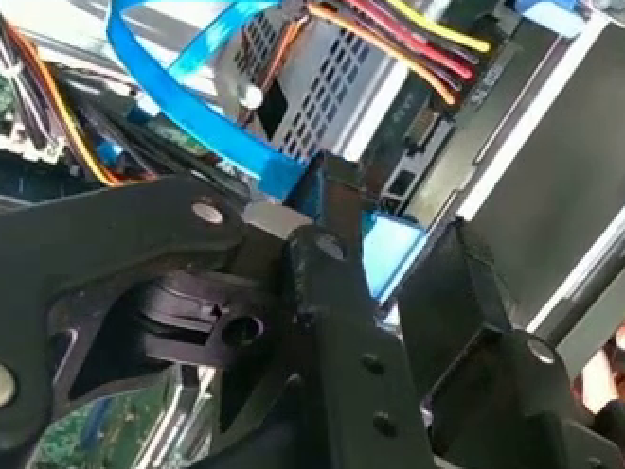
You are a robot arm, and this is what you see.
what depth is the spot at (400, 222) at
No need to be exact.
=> 21 cm.
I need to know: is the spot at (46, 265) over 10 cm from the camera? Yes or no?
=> No.
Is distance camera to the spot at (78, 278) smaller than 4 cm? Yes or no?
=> No.
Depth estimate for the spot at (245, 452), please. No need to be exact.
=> 8 cm.
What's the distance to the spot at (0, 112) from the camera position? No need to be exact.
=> 31 cm.
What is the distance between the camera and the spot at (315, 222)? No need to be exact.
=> 13 cm.
